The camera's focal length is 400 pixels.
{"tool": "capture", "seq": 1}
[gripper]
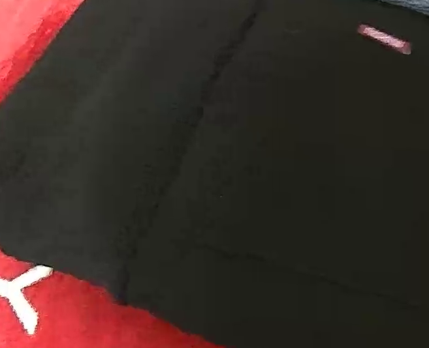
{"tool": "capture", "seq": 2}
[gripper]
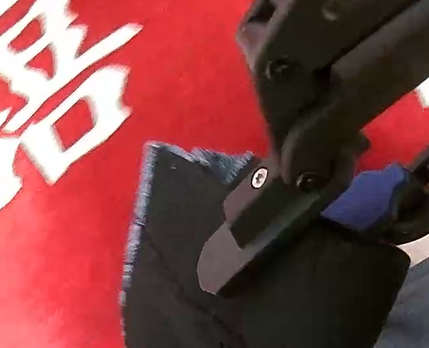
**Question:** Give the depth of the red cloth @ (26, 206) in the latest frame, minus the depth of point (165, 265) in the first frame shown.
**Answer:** 18.4 cm

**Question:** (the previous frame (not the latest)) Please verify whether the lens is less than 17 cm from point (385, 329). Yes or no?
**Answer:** yes

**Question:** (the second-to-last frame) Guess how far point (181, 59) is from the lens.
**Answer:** 17.5 cm

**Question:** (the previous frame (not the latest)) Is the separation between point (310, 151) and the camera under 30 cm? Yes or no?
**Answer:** yes

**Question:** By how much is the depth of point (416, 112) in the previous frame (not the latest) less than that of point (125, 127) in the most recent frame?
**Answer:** 16.1 cm

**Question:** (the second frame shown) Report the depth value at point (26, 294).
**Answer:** 34.2 cm

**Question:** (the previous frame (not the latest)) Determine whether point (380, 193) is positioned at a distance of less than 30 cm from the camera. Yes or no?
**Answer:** yes

